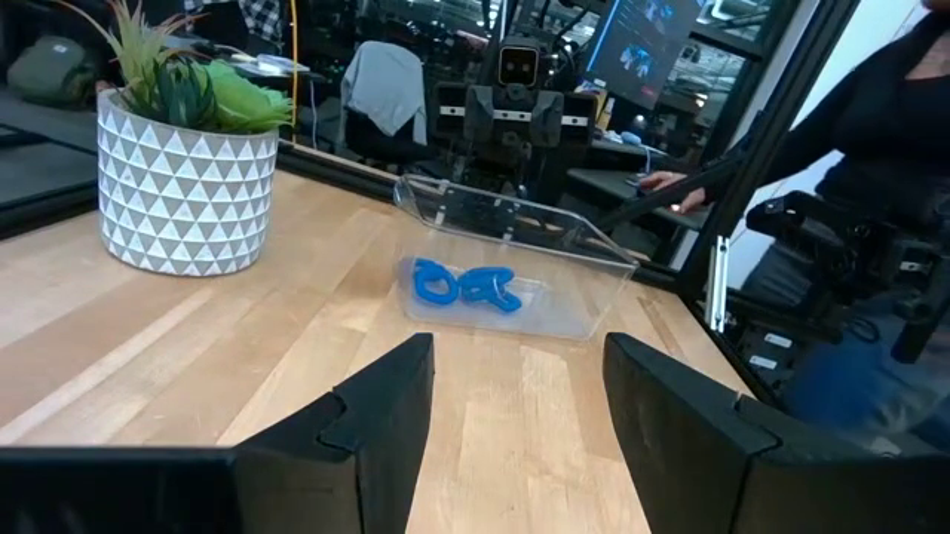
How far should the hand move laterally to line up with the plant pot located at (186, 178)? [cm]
23.9 centimeters to the left to line up with the plant pot located at (186, 178).
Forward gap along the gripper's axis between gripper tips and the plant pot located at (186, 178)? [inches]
About 10.8 inches, forward only.
